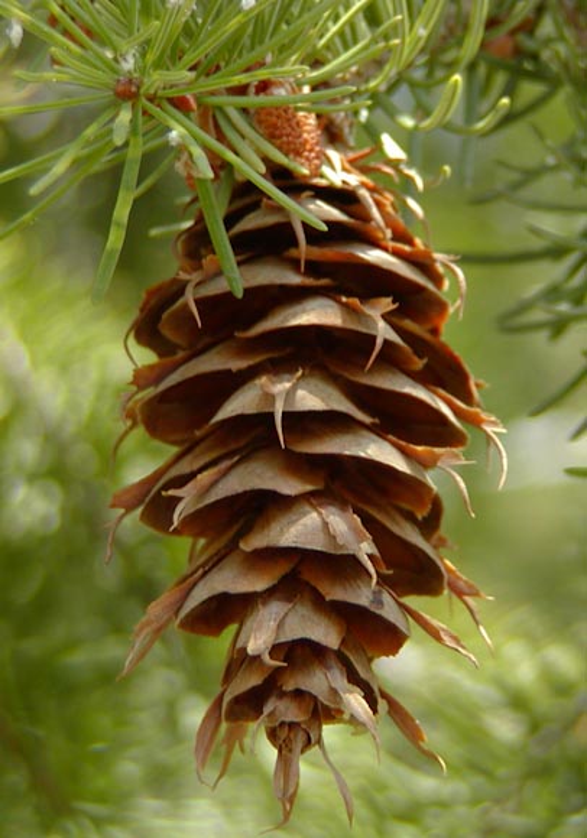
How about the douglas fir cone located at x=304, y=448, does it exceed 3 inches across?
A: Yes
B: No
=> B: No
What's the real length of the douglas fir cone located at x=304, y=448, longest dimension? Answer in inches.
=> 3 inches
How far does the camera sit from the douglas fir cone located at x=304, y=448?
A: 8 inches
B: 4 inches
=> A: 8 inches
